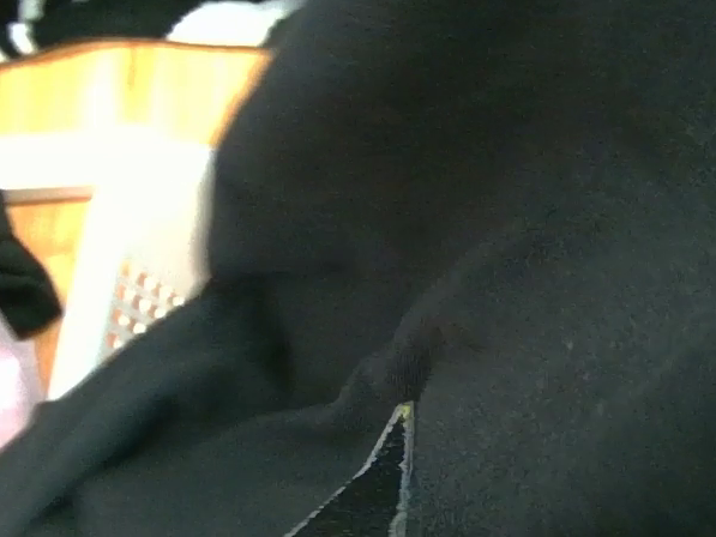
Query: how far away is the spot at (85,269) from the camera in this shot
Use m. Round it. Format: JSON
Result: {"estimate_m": 0.34}
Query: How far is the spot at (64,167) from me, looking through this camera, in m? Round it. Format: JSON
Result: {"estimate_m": 0.44}
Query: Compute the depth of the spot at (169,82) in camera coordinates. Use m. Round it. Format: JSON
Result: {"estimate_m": 0.48}
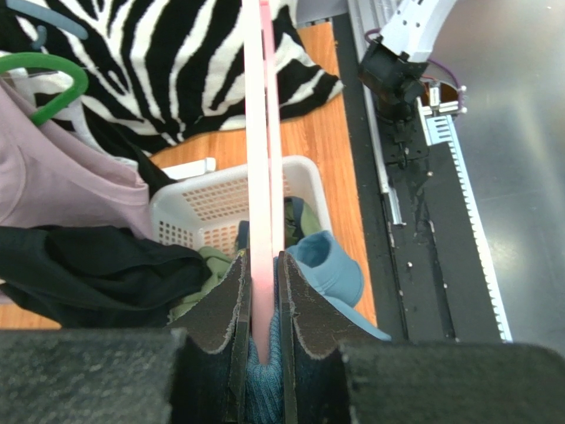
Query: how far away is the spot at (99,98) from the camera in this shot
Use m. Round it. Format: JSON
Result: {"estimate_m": 0.67}
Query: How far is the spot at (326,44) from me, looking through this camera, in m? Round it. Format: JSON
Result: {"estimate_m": 0.76}
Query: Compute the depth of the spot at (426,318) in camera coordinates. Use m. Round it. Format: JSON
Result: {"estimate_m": 0.54}
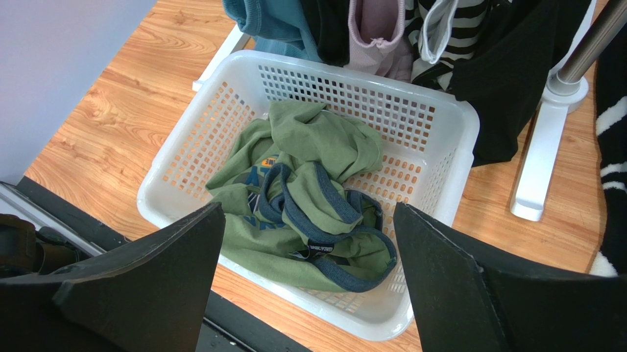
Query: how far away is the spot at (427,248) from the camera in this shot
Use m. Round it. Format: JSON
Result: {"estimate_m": 0.11}
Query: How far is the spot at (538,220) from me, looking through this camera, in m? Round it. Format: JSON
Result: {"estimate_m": 0.37}
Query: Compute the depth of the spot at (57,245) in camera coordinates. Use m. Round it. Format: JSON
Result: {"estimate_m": 0.48}
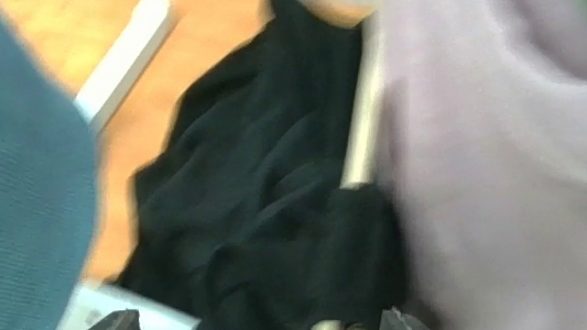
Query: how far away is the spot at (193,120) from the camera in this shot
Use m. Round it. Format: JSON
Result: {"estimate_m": 0.60}
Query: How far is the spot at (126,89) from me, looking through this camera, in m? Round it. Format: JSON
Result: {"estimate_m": 0.65}
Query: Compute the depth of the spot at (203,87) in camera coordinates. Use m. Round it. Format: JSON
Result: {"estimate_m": 0.61}
